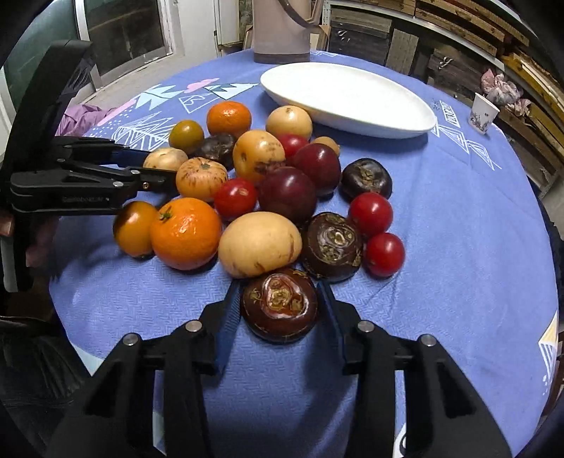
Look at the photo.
Q1. How far is the spot at pixel (344, 82) from where the picture was taken?
A1. about 31.0 cm

Q2. How far does the spot at pixel (140, 168) sit from the spot at pixel (344, 82)?
A2. about 36.1 cm

Q3. Need depth of the spot at pixel (140, 168) from the camera.
A3. about 13.0 cm

Q4. Estimate depth: the spot at pixel (111, 282).
A4. about 12.4 cm

Q5. Checking: how far is the spot at pixel (182, 124) from my camera right now?
A5. about 18.2 cm

